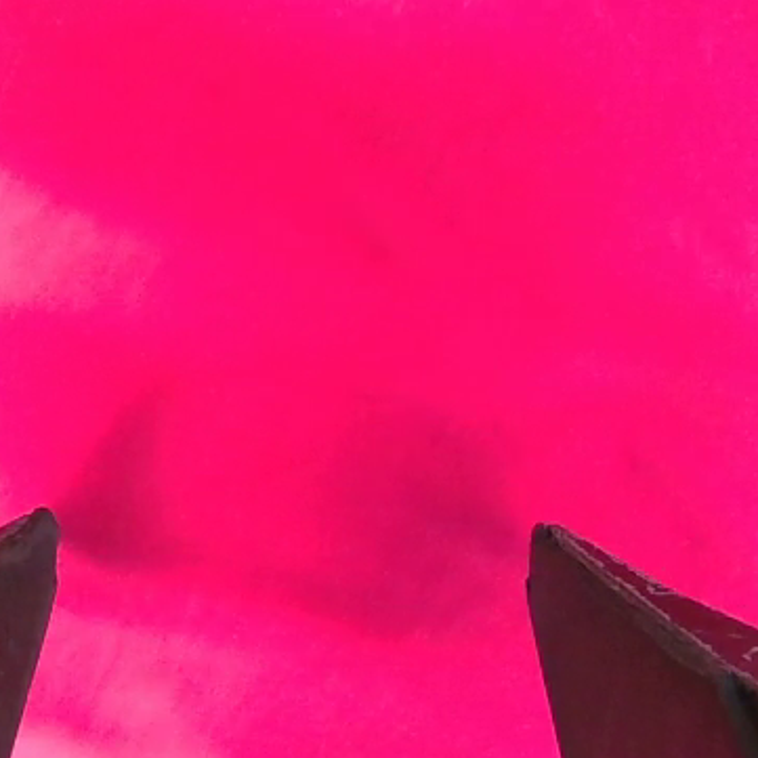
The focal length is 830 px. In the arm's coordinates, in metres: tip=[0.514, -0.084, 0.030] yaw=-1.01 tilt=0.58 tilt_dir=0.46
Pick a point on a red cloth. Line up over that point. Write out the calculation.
Red cloth: at (318, 263)
Going straight down, the gripper lands at: (289, 523)
Gap right in the image ≈ 0.006 m
Gap up in the image ≈ 0.048 m
Image right, in the arm's axes = (cos(yaw), sin(yaw)) = (cos(-1.01), sin(-1.01)) = (0.532, -0.847)
Image up, in the arm's axes = (-sin(yaw), cos(yaw)) = (0.847, 0.532)
Move = gap right * image right + gap up * image up = 0.006 * (0.532, -0.847) + 0.048 * (0.847, 0.532) = (0.044, 0.020) m
New position = tip + move = (0.514, -0.084) + (0.044, 0.020) = (0.558, -0.064) m
Distance to move = sqrt(0.044^2 + 0.020^2) = 0.048 m
Lined up before moving (within 0.02 m)? 0.048 >= 0.02, so no
